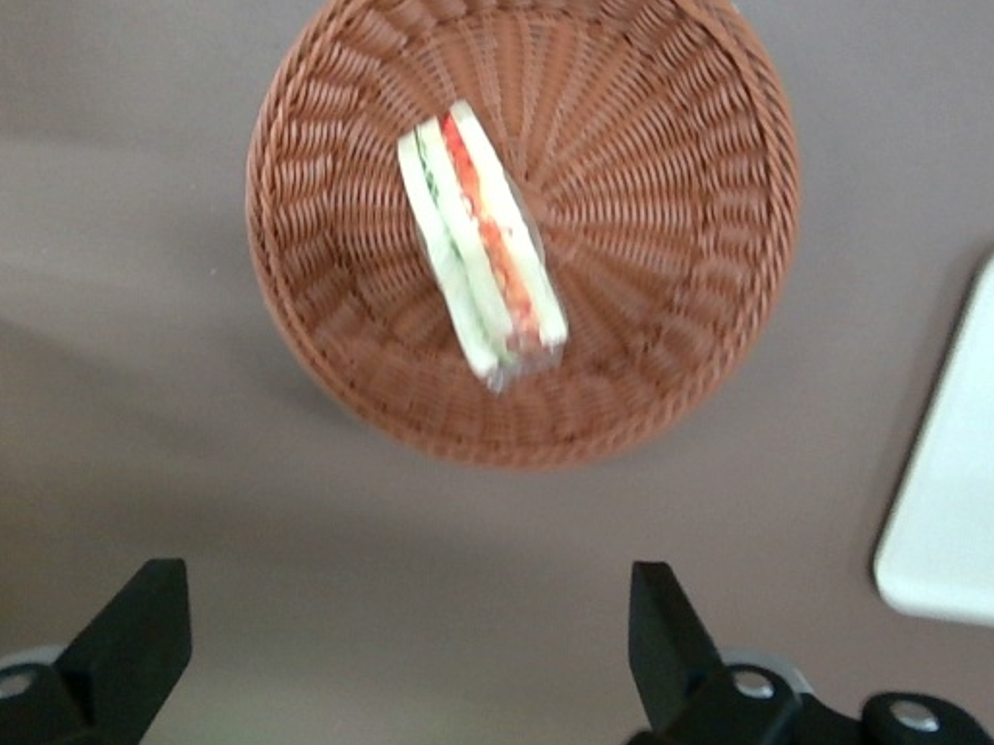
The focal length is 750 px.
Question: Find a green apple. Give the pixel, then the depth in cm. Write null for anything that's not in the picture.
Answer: null

